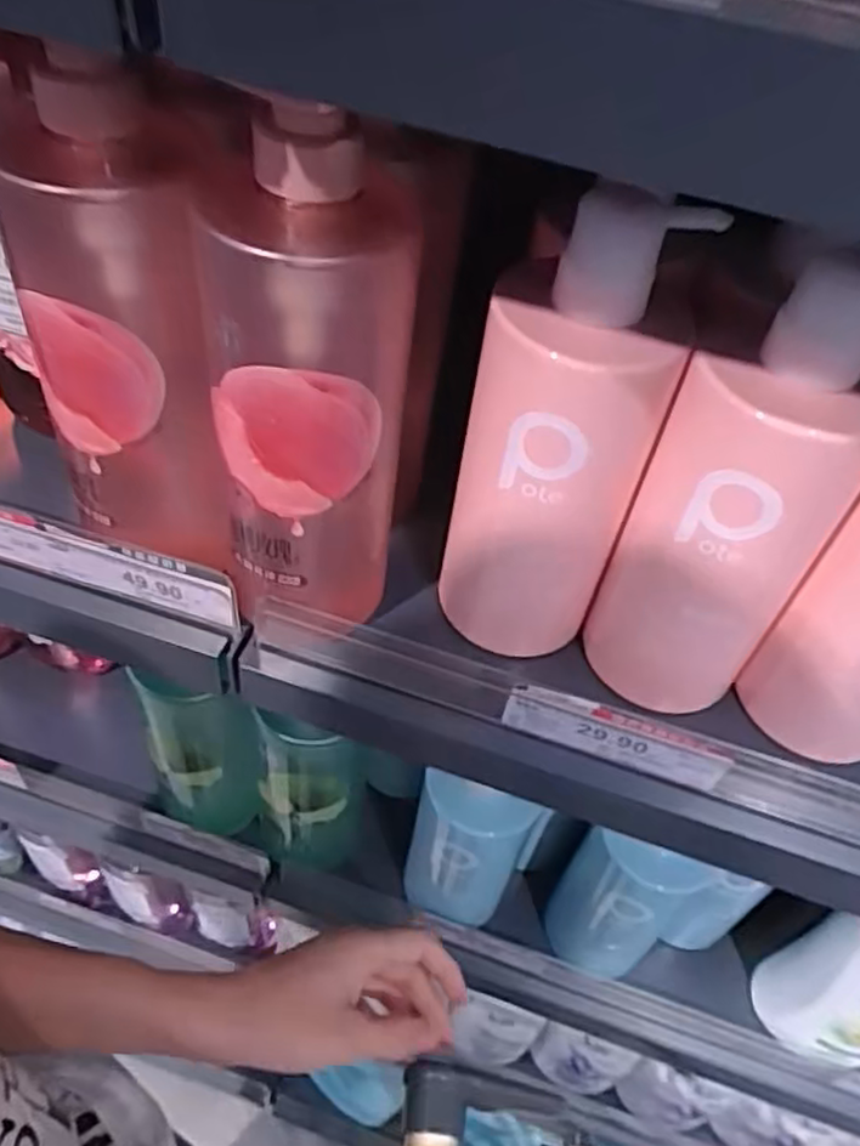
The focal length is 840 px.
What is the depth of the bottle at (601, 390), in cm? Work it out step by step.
Opposite edges: (633, 189), (486, 649)
Real span ≈ 20.9 cm
Span in pixels = √((633 − 486)² + (649 − 189)²) = 483 px
Distance from the camera = focal length × real span / span in pixels = 840 × 20.9 / 483 = 36.3 cm
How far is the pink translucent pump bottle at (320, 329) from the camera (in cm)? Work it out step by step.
Opposite edges: (307, 102), (307, 608)
Real span ≈ 21.4 cm
Span in pixels = 608 − 102 = 506 px
Distance from the camera = focal length × real span / span in pixels = 840 × 21.4 / 506 = 35.5 cm
